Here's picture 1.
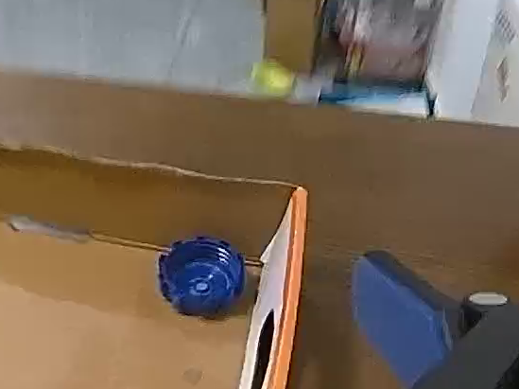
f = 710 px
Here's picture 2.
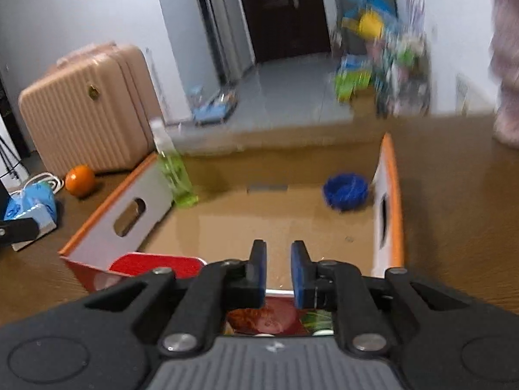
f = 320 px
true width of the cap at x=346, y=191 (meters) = 0.053
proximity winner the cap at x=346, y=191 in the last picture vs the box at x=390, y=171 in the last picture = box
